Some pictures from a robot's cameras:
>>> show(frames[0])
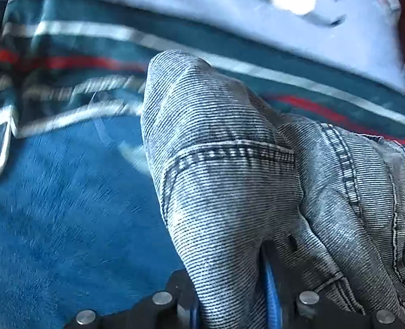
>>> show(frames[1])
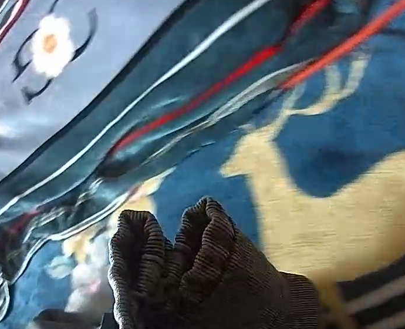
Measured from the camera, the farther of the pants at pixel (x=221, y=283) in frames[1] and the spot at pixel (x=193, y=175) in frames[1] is the spot at pixel (x=193, y=175) in frames[1].
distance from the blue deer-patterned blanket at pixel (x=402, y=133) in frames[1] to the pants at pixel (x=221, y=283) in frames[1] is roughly 6 in
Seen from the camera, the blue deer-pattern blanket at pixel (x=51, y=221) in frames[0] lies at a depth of 7 in.
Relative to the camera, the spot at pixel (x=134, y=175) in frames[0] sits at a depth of 8 in.
